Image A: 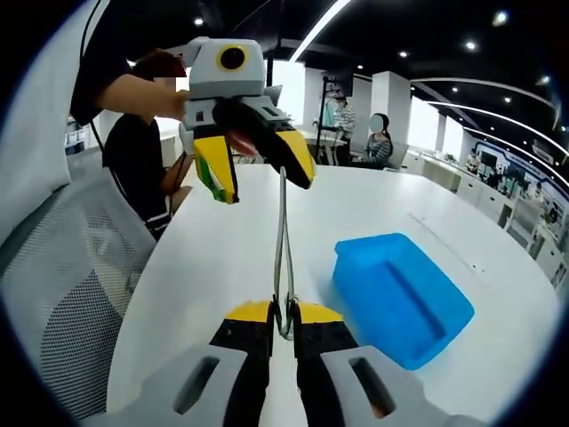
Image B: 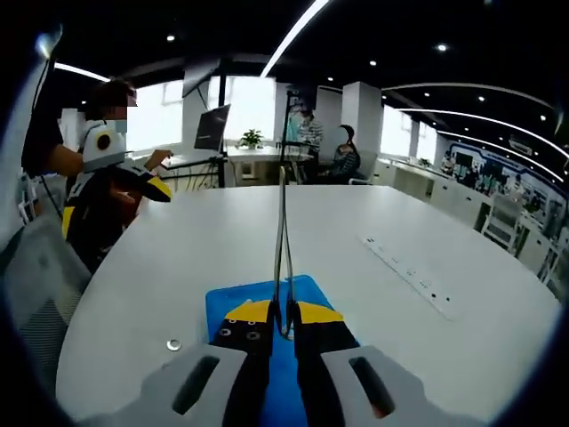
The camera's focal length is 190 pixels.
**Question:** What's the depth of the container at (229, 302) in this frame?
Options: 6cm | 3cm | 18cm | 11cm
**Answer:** 18cm

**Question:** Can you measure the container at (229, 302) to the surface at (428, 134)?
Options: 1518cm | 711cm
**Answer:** 711cm

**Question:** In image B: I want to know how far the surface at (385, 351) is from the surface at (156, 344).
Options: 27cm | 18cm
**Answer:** 27cm

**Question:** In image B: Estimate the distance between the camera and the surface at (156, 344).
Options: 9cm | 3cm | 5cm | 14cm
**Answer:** 14cm

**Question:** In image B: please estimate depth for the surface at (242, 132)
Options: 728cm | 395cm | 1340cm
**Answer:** 395cm

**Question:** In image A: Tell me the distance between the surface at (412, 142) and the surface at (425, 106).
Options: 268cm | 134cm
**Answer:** 134cm

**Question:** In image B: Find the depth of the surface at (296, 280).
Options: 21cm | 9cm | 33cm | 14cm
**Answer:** 21cm

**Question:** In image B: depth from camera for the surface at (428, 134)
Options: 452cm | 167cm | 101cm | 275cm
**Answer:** 452cm

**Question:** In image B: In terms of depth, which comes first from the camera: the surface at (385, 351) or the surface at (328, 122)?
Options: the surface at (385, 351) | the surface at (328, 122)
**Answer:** the surface at (385, 351)

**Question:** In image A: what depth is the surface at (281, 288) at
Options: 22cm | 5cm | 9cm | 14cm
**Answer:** 22cm

